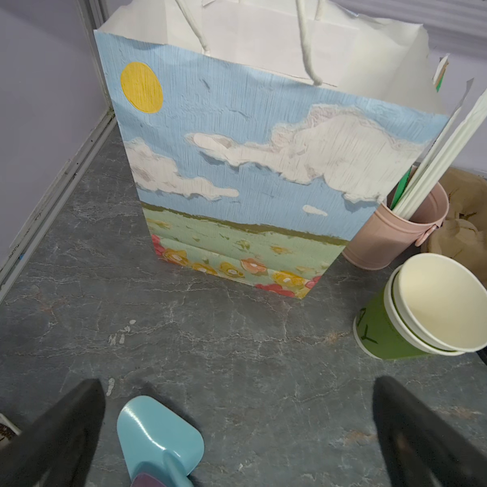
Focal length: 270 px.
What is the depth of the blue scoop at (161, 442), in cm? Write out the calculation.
Physical size ≈ 8.8 cm
Opposite edges: (117, 433), (204, 451)
Apparent size = √((204 − 117)² + (451 − 433)²) = 89 px
Depth = focal length × physical size ÷ apparent size = 270 × 8.8 ÷ 89 = 26.7 cm
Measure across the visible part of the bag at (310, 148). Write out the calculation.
Physical size ≈ 21.3 cm
Opposite edges: (126, 148), (423, 148)
Apparent size = 423 − 126 = 297 px
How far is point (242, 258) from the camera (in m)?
0.322
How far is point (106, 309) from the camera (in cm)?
34.8
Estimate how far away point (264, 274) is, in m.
0.343
